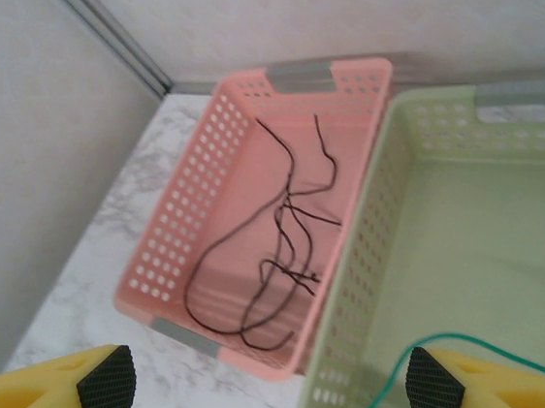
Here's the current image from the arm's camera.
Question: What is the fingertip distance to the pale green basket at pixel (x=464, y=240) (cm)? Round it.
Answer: 28 centimetres away.

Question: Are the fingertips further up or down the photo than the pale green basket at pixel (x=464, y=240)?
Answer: The fingertips are further down in the photo.

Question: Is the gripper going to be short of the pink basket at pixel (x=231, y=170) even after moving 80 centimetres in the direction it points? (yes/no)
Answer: no

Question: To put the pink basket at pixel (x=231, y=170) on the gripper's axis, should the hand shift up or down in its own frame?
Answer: Move the gripper down.

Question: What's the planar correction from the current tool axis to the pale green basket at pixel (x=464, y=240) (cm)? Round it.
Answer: It's 16 centimetres right and 9 centimetres down.

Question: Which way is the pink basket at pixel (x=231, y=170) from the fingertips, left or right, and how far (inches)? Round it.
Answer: From here, 2 inches left.

